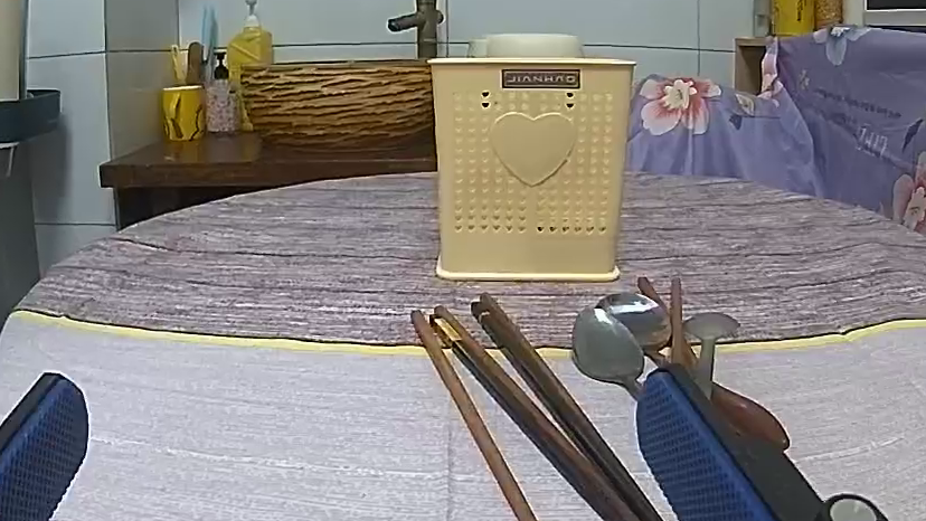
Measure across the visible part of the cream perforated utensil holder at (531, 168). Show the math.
True size ≈ 13.0 cm
Edges: (437, 168), (623, 170)
Size in the image = √((623 − 437)² + (170 − 168)²) = 186 px
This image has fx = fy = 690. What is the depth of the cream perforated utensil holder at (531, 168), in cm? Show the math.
Distance = focal length × true size / size in the image = 690 × 13.0 / 186 = 48.2 cm
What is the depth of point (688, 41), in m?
1.444
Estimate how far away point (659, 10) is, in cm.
143.4
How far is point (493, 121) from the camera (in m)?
0.458
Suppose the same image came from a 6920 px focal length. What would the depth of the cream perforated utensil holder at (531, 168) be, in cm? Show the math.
Distance = focal length × true size / size in the image = 6920 × 13.0 / 186 = 483.7 cm
